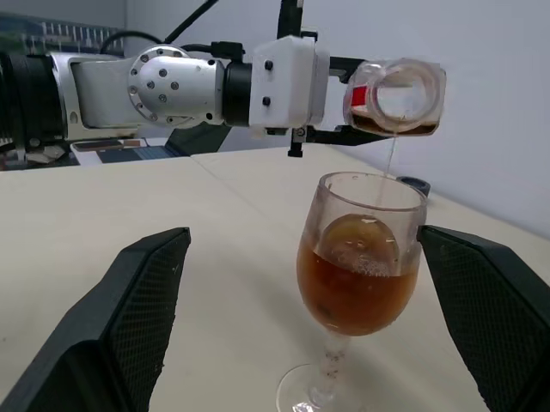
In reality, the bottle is 5.5 cm wide.
